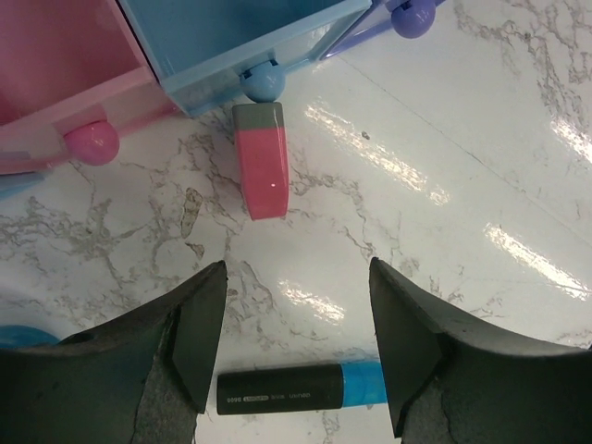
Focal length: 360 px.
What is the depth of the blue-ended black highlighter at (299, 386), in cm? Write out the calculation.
Actual span ≈ 2.4 cm
Endpoints: (298, 367), (302, 410)
Apparent span = sqrt((302 - 298)^2 + (410 - 367)^2) = 43 px
Distance from the camera = focal length * actual span / apparent span = 360 * 2.4 / 43 = 20.1 cm
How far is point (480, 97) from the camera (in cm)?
21.6
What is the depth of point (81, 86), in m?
0.17
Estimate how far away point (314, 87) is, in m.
0.20
